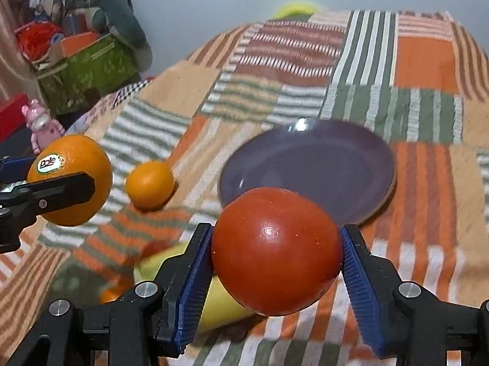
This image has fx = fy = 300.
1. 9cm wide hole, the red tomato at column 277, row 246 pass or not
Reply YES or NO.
YES
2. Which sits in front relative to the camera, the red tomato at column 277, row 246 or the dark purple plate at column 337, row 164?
The red tomato
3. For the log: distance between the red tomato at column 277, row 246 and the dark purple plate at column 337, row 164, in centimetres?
Roughly 26cm
